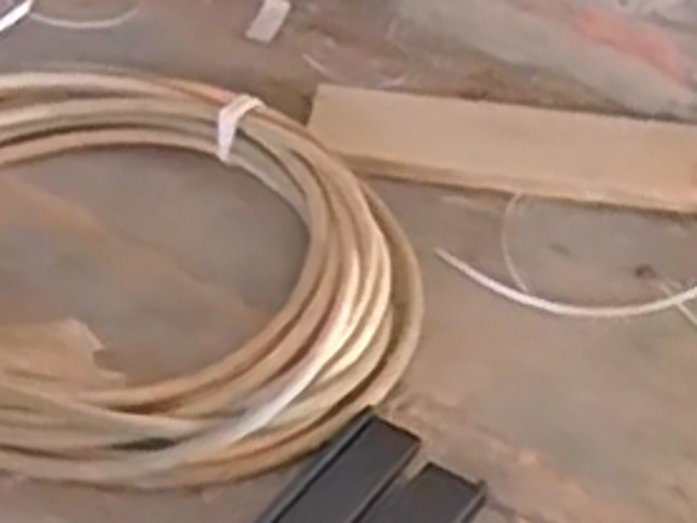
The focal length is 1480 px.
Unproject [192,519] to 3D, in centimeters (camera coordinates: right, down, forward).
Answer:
(-9.7, 16.1, 91.4)

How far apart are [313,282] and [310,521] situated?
0.606ft

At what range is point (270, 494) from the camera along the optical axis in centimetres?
93.2

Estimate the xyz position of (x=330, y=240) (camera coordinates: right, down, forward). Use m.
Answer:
(-0.013, -0.015, 1.070)

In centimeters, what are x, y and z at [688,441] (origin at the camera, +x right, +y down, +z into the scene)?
(22.8, 12.2, 101.7)

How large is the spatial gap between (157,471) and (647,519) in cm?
31.6

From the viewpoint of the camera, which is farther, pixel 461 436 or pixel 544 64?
pixel 544 64

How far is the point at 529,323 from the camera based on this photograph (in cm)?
109.9

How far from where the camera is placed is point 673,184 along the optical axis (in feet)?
3.95

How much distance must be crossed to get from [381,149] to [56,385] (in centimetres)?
37.5

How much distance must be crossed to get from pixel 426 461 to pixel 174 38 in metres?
0.55

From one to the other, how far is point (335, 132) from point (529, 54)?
0.21 meters

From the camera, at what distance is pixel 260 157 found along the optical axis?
1167 millimetres

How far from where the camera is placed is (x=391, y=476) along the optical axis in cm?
96.0

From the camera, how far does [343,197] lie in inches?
44.02

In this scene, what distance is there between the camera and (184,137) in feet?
3.84

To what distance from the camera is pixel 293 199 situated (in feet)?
3.76

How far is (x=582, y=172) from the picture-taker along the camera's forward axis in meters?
1.22

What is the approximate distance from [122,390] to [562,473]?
0.29m
